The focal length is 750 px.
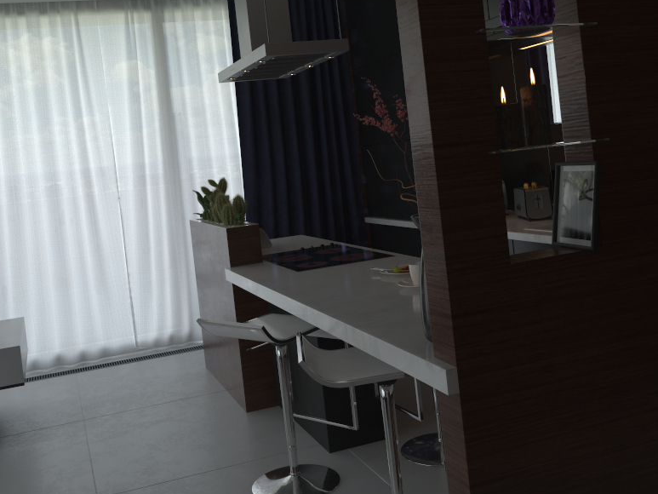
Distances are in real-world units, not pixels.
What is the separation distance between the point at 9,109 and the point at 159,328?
188 cm

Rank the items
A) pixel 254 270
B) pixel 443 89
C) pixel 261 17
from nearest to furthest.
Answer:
pixel 443 89
pixel 254 270
pixel 261 17

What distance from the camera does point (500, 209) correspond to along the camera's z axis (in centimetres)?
183

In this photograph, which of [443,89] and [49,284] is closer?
[443,89]

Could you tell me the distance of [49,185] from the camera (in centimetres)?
517

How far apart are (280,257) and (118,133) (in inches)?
78.2

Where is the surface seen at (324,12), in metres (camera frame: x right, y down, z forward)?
(-0.03, -1.85, 5.79)

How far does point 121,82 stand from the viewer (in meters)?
5.32

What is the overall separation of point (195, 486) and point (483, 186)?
6.50 ft

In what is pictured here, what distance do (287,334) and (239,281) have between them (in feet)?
2.68

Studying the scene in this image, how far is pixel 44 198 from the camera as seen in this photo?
5227 mm

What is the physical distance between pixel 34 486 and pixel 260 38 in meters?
2.52

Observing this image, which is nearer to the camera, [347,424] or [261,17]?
[347,424]

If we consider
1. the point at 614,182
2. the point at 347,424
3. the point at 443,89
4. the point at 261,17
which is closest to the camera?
the point at 443,89

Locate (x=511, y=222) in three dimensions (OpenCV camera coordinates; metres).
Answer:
(1.09, -0.15, 4.56)

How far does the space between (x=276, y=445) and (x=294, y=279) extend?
0.79 metres

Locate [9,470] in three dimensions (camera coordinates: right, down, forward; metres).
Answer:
(-1.47, 1.02, 3.54)

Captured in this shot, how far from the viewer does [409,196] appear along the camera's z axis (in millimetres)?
5256

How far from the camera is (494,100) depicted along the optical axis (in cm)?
189

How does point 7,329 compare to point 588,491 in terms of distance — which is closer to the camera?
point 588,491

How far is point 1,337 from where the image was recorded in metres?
4.03

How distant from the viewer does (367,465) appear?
321cm

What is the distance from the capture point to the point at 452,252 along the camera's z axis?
1.79 m
